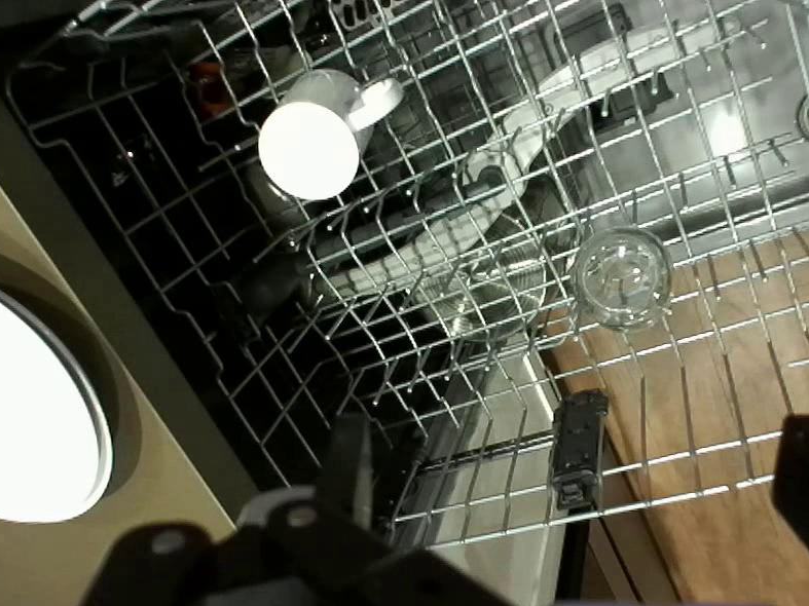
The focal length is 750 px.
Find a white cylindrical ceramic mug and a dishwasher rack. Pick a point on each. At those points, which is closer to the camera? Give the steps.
White cylindrical ceramic mug: at (315, 135), depth ≈ 60.0 cm
Dishwasher rack: at (146, 93), depth ≈ 71.0 cm
Compare the depths: 60.0 < 71.0
Answer: white cylindrical ceramic mug
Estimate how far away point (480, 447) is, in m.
0.817
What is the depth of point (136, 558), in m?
0.103
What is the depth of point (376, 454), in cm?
86.1
